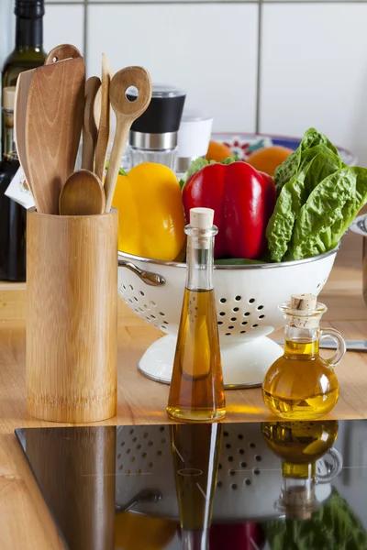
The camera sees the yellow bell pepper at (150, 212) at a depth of 5 ft.
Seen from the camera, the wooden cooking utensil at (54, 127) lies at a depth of 4 ft.
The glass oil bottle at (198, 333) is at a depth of 4 ft.
